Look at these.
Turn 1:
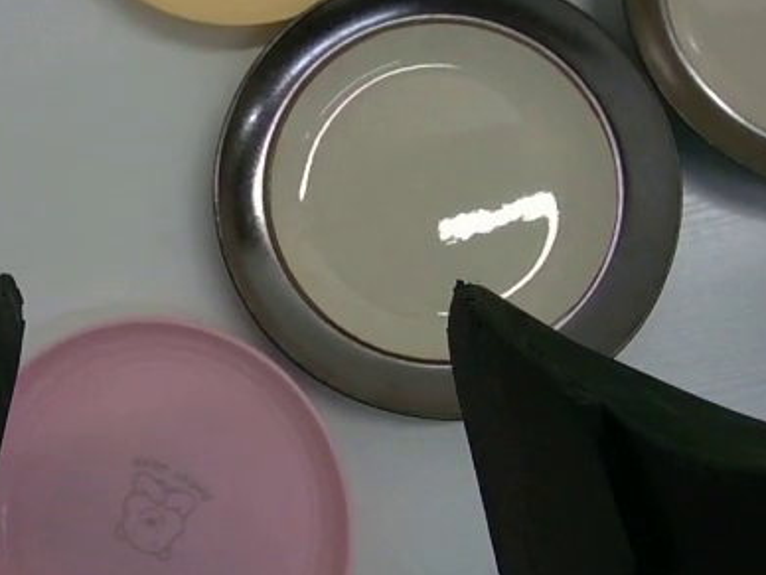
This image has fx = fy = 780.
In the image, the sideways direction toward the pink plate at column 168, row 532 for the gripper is left.
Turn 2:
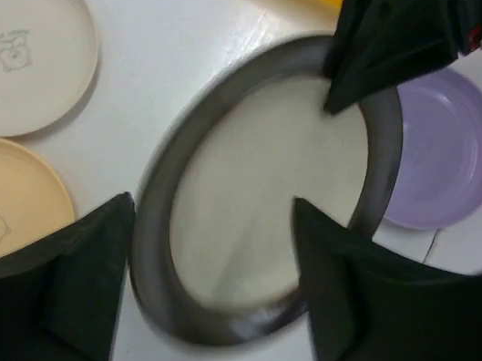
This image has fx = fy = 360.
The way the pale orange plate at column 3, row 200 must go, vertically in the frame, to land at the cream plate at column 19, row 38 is up.
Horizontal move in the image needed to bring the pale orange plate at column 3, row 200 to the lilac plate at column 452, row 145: right.
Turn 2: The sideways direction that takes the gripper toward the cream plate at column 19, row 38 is left.
